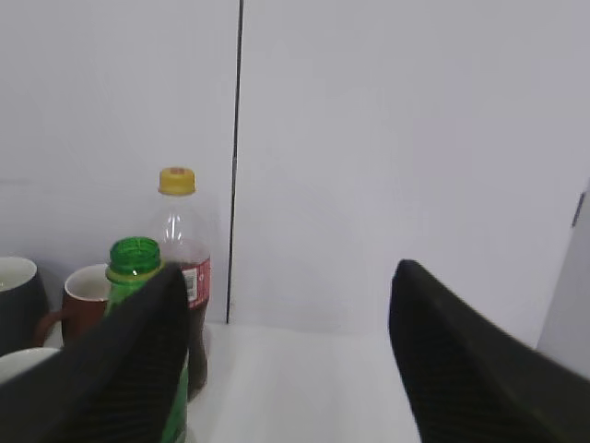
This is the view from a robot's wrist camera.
1. Find the left/right offset of the black cup located at [23, 299] relative to the tips of the gripper. Roughly is fine. Spell it out.
left two hundred sixty-six millimetres
2. how far ahead of the gripper tips is the black cup located at [23, 299] along its axis
Roughly is fine. Spell it out.
two hundred eighty-six millimetres
